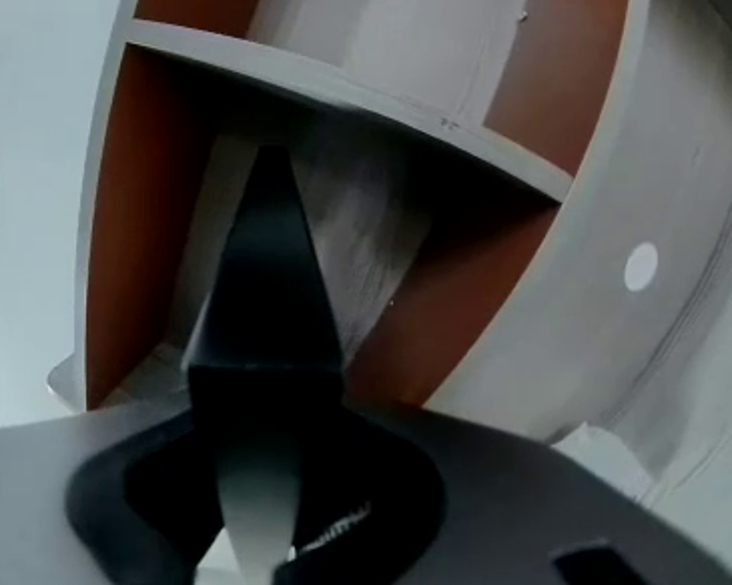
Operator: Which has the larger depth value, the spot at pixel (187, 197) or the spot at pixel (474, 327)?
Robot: The spot at pixel (187, 197).
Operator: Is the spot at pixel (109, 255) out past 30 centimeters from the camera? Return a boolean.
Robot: False
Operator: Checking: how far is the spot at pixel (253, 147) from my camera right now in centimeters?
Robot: 22.1 centimeters.
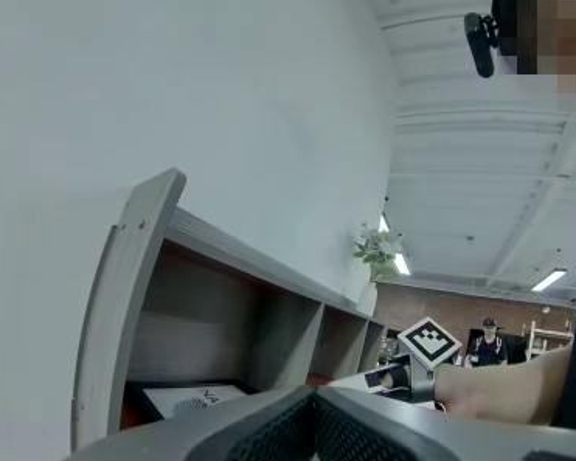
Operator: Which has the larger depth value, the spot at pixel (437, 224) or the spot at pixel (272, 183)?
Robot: The spot at pixel (437, 224).
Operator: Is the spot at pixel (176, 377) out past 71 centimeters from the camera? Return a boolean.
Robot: False
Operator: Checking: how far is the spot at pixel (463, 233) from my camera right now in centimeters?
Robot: 319.7 centimeters.
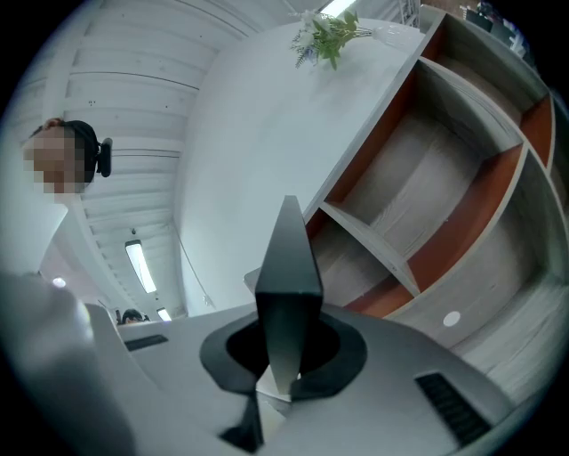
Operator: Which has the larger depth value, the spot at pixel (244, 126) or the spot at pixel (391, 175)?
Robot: The spot at pixel (244, 126).
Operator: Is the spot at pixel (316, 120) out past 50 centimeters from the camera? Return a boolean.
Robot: False
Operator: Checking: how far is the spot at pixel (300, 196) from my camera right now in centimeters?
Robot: 37.0 centimeters.
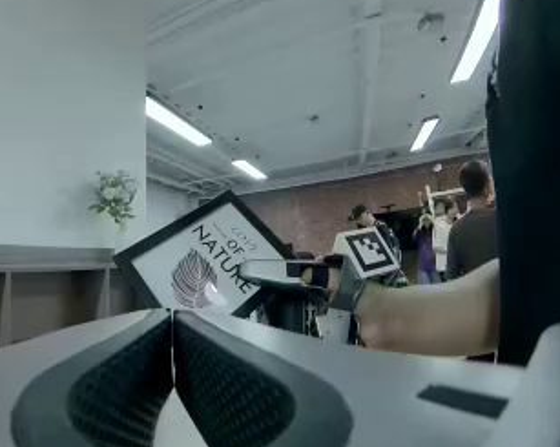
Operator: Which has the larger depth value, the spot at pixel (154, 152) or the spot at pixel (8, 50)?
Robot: The spot at pixel (154, 152).
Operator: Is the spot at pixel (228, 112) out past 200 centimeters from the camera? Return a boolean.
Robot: True
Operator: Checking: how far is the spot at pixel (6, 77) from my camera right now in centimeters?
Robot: 44.9 centimeters.
